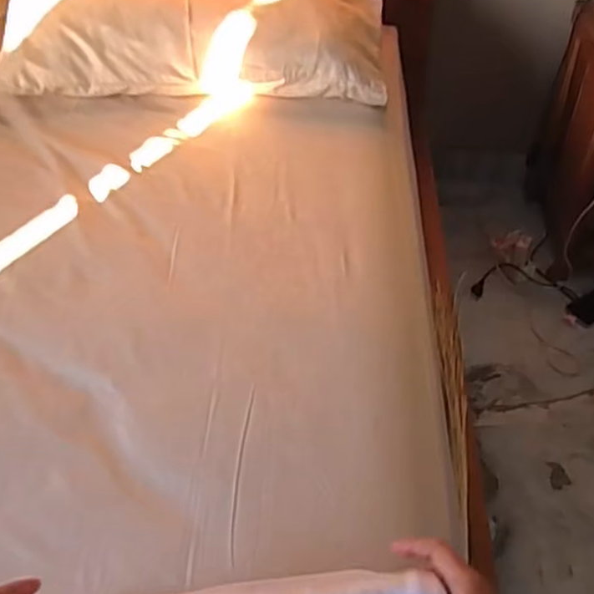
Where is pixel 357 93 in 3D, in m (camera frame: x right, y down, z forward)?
(0.109, -0.349, 1.172)

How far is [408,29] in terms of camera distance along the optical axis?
4.891ft

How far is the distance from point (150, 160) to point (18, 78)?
28.2cm

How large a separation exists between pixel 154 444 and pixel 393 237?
17.66 inches

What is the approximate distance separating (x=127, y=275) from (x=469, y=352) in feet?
2.751

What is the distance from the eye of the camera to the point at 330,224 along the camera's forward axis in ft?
3.164

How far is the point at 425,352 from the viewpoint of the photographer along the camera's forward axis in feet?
2.660

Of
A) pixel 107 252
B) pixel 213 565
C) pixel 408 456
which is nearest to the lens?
pixel 213 565

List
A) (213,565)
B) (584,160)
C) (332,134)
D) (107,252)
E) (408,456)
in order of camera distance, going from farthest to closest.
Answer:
(584,160) > (332,134) > (107,252) > (408,456) > (213,565)

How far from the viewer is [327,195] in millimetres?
1014

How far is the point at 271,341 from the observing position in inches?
31.90

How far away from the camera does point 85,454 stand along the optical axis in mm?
714

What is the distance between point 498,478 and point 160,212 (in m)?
0.782

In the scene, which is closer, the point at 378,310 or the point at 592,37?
the point at 378,310

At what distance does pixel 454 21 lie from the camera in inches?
64.71

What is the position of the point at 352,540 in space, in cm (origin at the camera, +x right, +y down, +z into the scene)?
(5.5, 24.3, 62.9)

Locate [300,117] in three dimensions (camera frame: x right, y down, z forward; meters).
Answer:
(0.011, -0.304, 1.165)

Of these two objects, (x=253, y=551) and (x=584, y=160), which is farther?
(x=584, y=160)

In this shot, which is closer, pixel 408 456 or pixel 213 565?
pixel 213 565

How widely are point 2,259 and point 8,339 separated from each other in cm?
15.4

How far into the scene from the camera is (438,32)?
1657 mm

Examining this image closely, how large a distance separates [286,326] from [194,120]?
0.508m

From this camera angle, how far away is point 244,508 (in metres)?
0.658
